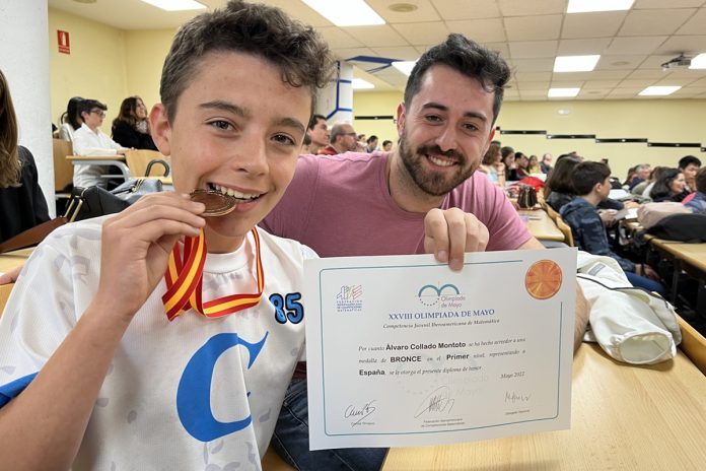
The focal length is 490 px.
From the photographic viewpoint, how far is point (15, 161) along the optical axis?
7.41ft

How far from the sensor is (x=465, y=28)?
7645mm

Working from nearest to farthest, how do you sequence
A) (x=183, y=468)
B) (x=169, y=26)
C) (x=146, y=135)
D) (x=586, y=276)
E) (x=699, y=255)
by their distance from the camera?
1. (x=183, y=468)
2. (x=586, y=276)
3. (x=699, y=255)
4. (x=146, y=135)
5. (x=169, y=26)

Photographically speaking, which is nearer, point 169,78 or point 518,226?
point 169,78

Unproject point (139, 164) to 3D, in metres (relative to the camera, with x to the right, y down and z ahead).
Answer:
(-2.23, -0.74, 5.12)

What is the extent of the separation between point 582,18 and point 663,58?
3674 millimetres

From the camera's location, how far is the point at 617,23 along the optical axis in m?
7.08

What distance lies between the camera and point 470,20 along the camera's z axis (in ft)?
23.7

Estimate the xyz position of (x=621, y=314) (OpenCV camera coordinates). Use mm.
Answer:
(738, 216, 1346)

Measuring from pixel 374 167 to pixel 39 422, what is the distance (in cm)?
130

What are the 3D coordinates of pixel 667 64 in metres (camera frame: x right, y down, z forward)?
(6.04, -3.28, 9.39)

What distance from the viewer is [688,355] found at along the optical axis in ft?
4.25

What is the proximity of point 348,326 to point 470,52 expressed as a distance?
3.69ft

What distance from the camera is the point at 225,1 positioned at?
98cm

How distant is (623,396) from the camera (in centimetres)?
107

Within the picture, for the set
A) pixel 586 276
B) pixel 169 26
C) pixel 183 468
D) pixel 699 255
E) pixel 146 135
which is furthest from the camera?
pixel 169 26

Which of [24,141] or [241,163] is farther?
[24,141]

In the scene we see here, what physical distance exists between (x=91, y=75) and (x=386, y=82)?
7979mm

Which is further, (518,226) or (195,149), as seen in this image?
(518,226)

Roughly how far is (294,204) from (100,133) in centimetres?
591

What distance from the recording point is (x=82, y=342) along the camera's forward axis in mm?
629

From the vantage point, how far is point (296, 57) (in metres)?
0.92

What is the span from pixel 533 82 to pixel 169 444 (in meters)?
14.0
